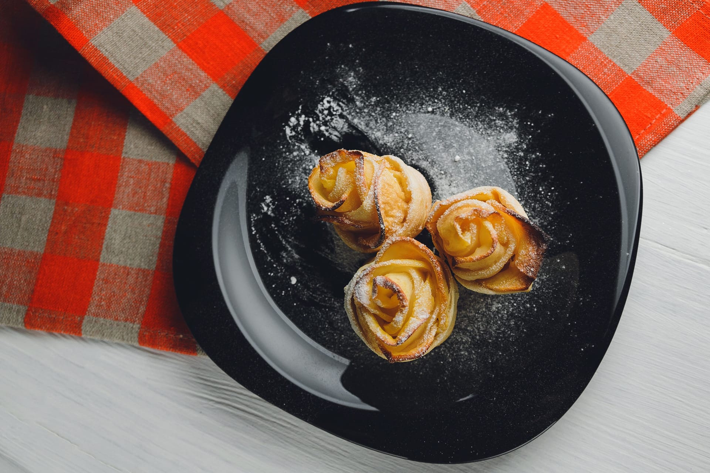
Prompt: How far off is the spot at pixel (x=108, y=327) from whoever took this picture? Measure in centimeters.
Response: Approximately 41.6 centimeters

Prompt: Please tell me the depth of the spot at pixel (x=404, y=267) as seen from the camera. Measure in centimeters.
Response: Approximately 31.9 centimeters

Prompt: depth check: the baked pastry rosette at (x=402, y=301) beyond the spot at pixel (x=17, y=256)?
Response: No

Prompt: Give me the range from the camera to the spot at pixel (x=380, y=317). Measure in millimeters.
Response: Approximately 317 millimeters

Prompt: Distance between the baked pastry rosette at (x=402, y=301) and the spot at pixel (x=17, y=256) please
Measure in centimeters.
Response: Approximately 30.3 centimeters

